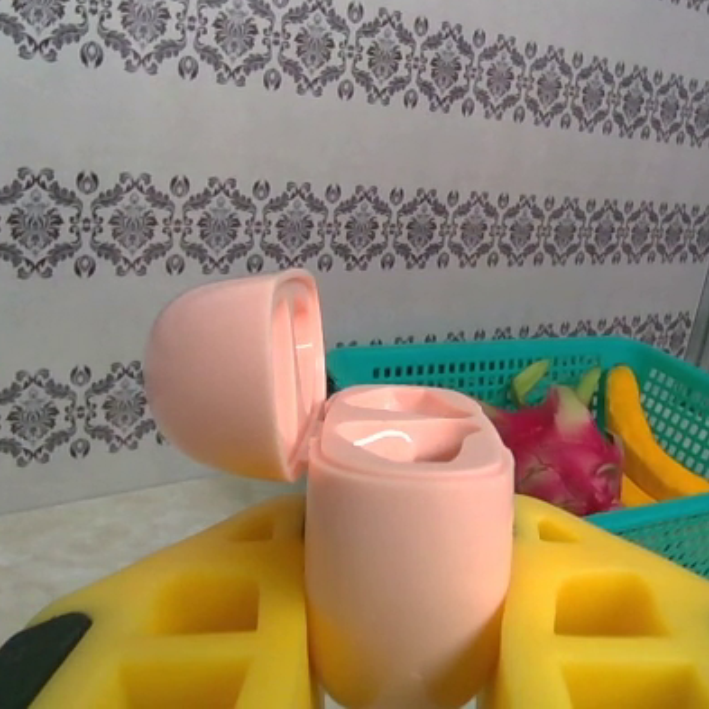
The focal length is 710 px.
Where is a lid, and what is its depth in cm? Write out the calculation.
Position in the image: (240, 376)
Endpoints: (223, 282), (251, 477)
Apparent size = √((251 - 223)² + (477 - 282)²) = 197 px
Actual size ≈ 2.1 cm
Depth = focal length · actual size / apparent size = 710 · 2.1 / 197 = 7.6 cm
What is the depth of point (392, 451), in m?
0.077
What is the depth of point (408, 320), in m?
0.631
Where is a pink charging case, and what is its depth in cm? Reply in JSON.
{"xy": [406, 565], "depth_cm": 6.2}
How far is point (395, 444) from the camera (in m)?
0.078
